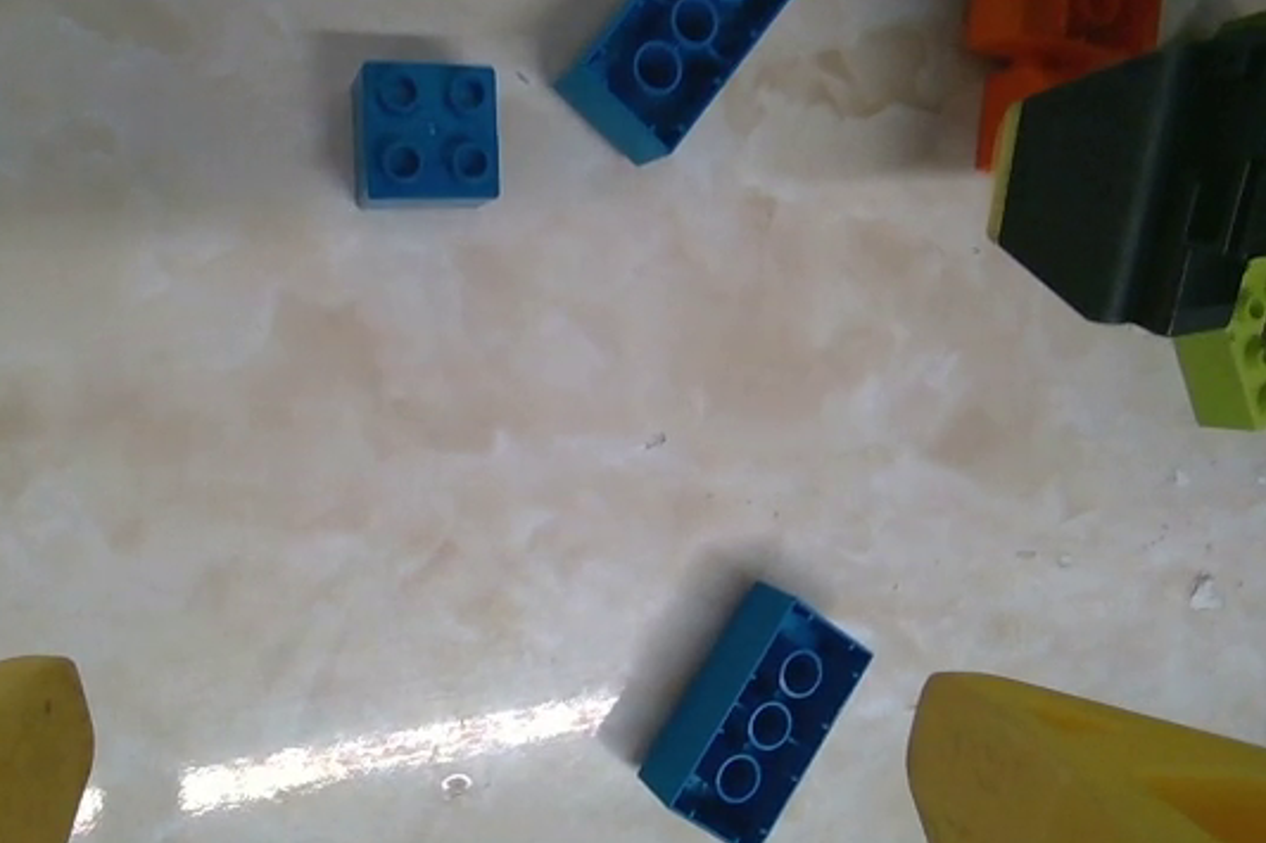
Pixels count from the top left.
The object referred to as the blue brick at <744, 732> is roughly 6.2 cm long.
For the blue brick at <744, 732>, the width is 3.7 cm.
The blue lego at <423, 115> is approximately 3.3 cm in width.
